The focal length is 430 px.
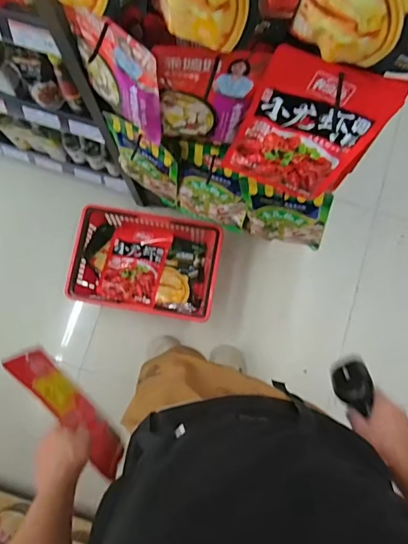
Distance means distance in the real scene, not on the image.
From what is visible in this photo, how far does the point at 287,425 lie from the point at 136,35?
0.54 meters

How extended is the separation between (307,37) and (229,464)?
1.457ft

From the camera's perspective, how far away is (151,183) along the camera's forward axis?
39.09 inches

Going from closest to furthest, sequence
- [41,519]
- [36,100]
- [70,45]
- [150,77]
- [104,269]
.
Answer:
[41,519], [150,77], [70,45], [36,100], [104,269]

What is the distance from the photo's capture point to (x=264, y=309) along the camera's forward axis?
1.37 m

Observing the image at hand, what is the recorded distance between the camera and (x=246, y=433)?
430mm

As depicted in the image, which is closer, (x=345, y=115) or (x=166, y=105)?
(x=345, y=115)

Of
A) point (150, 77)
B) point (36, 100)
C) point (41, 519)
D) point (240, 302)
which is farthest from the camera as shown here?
point (240, 302)

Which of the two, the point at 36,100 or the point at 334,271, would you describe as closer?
the point at 36,100

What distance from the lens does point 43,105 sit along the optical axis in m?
0.97

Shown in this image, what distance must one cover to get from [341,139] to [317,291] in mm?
858

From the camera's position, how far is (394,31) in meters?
0.42

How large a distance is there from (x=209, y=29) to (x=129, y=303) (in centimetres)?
89.1

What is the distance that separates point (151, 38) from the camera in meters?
0.58

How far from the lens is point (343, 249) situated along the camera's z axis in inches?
54.88

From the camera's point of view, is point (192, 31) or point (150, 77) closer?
point (192, 31)

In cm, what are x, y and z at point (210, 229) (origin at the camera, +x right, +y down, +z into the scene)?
(2.0, -12.6, 125.4)

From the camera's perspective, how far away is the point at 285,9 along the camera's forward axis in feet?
1.47

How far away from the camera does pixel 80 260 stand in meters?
1.24

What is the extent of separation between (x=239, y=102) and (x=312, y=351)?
37.63 inches

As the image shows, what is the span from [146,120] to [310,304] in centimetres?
92.8

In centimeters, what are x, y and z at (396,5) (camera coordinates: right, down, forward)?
(17.7, -24.5, 39.3)

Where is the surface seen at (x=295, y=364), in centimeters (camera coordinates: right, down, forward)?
(29.4, 29.6, 138.1)
